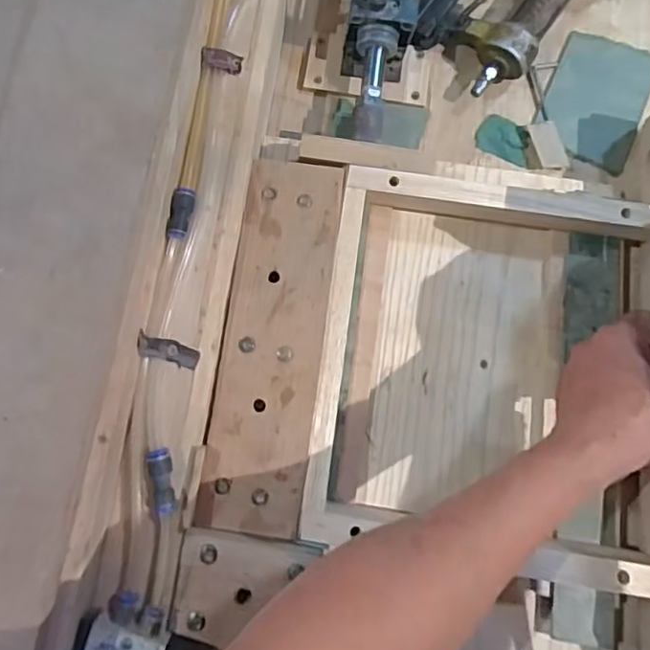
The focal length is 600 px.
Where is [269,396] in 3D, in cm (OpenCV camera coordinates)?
(-4.5, 4.9, 47.8)

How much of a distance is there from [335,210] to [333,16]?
230mm

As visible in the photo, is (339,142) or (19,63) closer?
(19,63)

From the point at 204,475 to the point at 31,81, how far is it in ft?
1.04

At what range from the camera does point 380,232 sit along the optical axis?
0.54 metres

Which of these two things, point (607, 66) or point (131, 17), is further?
point (607, 66)

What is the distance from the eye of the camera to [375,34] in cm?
50.3

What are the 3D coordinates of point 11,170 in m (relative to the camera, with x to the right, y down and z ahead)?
(-0.220, -0.108, 0.389)

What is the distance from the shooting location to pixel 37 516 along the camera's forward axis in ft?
1.27

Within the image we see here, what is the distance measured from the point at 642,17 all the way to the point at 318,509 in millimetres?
569

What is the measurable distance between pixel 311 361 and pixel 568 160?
32.0 cm

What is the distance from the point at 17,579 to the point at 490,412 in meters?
0.37

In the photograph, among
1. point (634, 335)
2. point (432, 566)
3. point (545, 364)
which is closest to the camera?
point (432, 566)

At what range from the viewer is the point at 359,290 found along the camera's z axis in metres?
0.53

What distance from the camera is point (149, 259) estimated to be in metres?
0.43

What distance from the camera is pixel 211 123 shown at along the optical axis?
0.47m

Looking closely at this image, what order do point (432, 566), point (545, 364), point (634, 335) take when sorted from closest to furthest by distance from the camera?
1. point (432, 566)
2. point (634, 335)
3. point (545, 364)

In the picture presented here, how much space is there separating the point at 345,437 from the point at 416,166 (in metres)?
0.23

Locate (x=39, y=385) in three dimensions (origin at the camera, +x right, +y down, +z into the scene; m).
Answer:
(-0.187, 0.036, 0.391)

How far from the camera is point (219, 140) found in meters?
0.47

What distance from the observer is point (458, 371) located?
0.55 m

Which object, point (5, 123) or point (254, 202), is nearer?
point (5, 123)

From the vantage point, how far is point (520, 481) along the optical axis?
388mm
